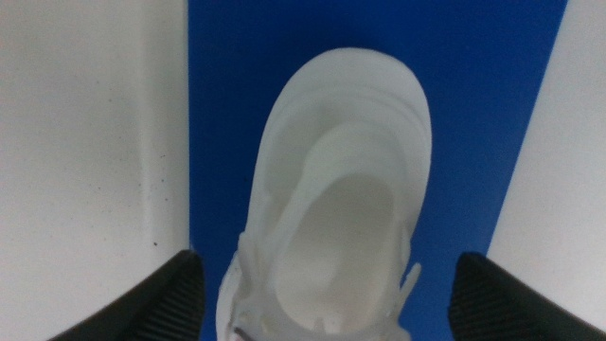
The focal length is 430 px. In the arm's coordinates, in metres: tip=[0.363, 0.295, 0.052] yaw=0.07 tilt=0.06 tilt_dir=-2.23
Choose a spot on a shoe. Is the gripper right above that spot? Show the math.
Shoe: at (331, 190)
Going straight down, the gripper lands at: (322, 249)
Offset right in the image ≈ 0.002 m
Offset up in the image ≈ 0.020 m
Image right, in the arm's axes = (cos(yaw), sin(yaw)) = (cos(0.07), sin(0.07)) = (0.998, 0.070)
Image up, in the arm's axes = (-sin(yaw), cos(yaw)) = (-0.070, 0.998)
Move = offset right · image right + offset up · image up = 0.002 · (0.998, 0.070) + 0.020 · (-0.070, 0.998) = (0.001, 0.020) m
New position = tip + move = (0.363, 0.295) + (0.001, 0.020) = (0.364, 0.315) m
Distance to move = √(0.001² + 0.020²) = 0.02002 m
Lined up (within 0.02 m)? 0.02002 ≥ 0.02, so no
